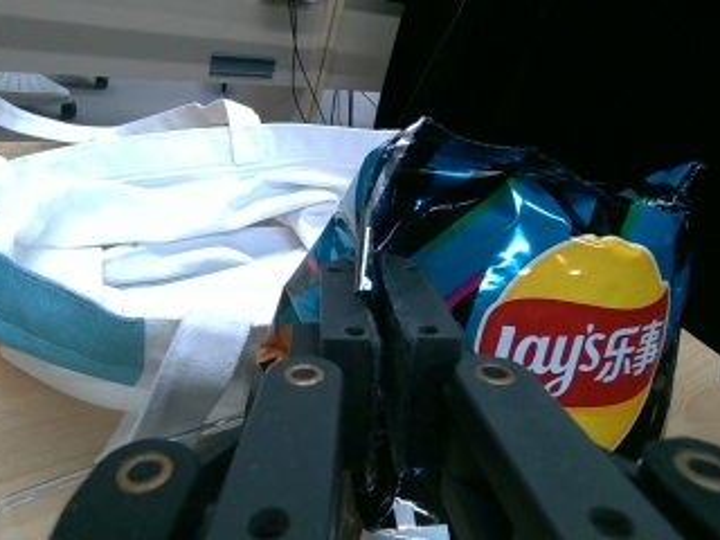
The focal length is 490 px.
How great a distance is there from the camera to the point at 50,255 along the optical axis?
0.29 meters

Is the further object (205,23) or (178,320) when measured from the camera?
(205,23)

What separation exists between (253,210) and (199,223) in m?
0.04

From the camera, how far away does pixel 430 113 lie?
1540 millimetres

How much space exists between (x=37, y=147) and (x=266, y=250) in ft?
0.81

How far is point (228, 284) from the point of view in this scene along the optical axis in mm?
338

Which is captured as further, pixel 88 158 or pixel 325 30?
pixel 325 30

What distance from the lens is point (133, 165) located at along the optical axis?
1.100 feet

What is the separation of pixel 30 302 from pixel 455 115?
1554 mm

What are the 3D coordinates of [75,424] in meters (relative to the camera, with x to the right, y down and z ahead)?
(-0.146, 0.079, 0.238)

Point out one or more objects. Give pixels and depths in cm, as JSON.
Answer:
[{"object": "white tote bag", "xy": [120, 212], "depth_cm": 32.4}]

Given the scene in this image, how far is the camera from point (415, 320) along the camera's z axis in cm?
8.4

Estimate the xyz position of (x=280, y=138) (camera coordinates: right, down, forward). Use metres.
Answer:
(-0.062, -0.101, 0.370)

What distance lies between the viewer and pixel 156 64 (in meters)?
1.33

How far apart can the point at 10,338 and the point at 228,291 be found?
6.71 inches

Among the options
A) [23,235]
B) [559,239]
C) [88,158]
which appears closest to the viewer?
[559,239]

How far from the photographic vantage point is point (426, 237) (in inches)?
4.71

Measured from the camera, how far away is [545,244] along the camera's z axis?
12.1 centimetres
